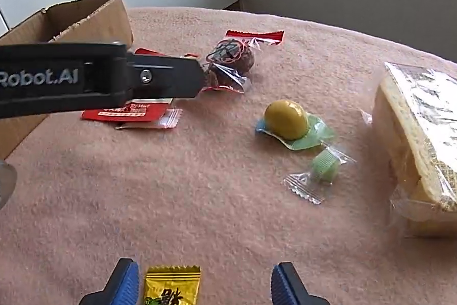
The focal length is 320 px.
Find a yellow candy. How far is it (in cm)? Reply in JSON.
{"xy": [286, 118], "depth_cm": 18.8}
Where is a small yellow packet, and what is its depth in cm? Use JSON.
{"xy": [170, 287], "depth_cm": 14.0}
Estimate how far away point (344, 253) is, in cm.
14.0
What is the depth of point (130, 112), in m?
0.24
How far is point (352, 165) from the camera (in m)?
0.17
